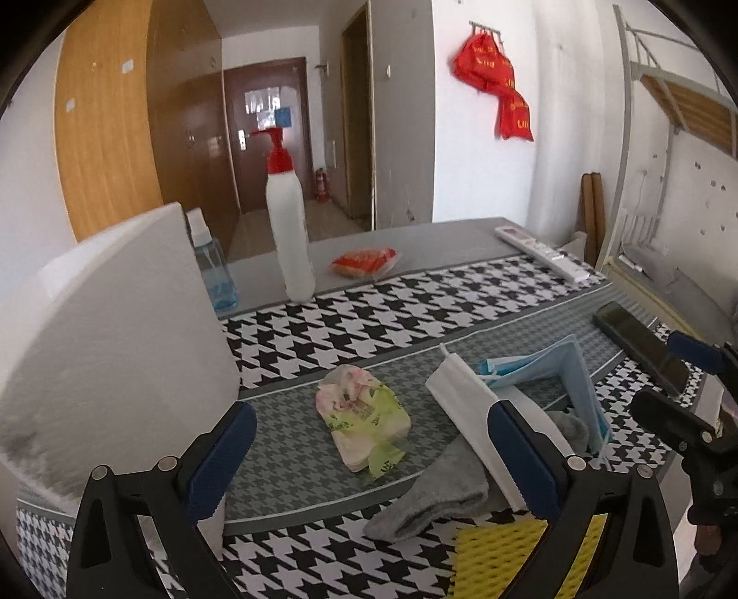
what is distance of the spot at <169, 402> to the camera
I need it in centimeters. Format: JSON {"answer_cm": 10.6}
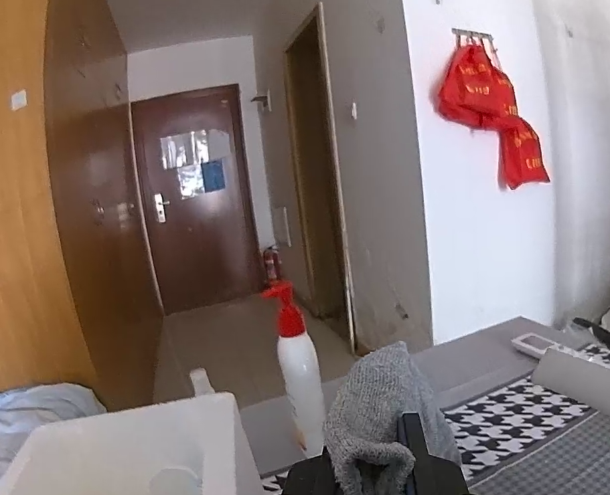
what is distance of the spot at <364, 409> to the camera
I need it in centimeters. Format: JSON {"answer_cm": 11.0}
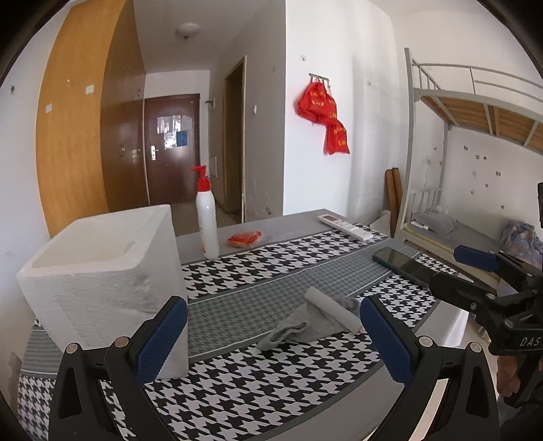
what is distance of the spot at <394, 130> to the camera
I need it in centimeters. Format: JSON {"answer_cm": 187.3}
